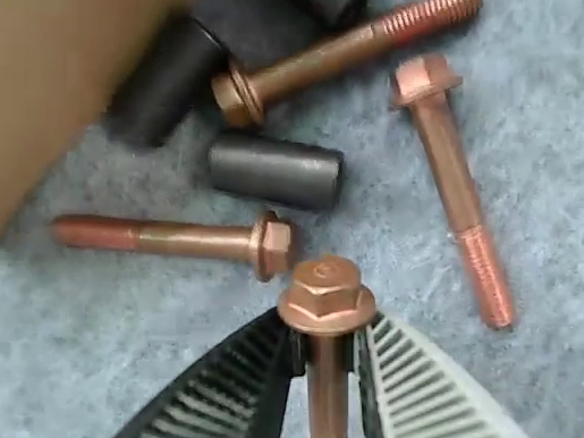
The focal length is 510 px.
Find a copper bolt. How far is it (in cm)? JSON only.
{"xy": [242, 92], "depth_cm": 13.4}
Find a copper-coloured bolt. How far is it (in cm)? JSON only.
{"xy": [328, 304], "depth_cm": 10.8}
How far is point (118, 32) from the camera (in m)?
0.13
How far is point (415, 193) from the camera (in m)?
0.15
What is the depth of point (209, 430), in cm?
8.4
